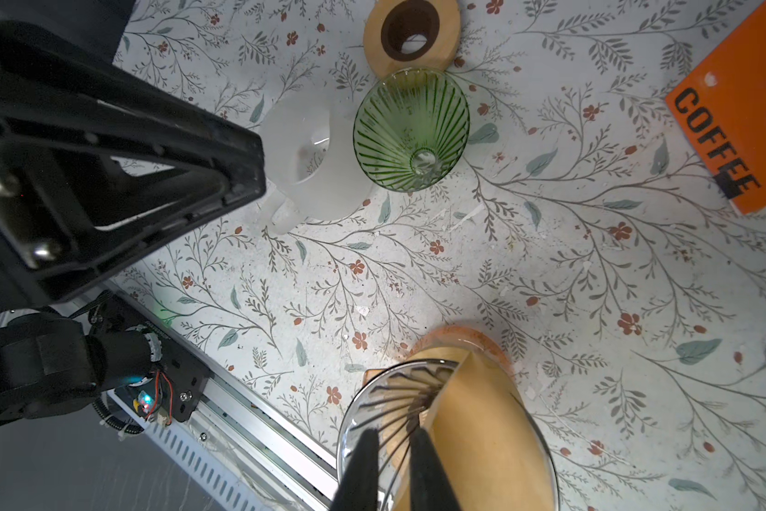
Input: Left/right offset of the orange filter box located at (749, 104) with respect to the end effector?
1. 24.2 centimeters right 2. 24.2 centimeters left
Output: 1.
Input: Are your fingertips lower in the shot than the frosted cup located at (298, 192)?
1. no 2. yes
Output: 2.
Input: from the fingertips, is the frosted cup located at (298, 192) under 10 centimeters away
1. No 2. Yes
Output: 1.
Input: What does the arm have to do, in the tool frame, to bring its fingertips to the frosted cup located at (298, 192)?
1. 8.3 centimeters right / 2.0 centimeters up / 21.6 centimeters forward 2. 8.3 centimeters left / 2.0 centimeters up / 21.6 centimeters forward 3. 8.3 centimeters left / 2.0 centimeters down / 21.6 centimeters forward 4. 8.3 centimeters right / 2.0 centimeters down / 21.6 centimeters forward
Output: 2.
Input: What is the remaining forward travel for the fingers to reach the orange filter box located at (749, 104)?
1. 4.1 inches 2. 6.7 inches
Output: 2.
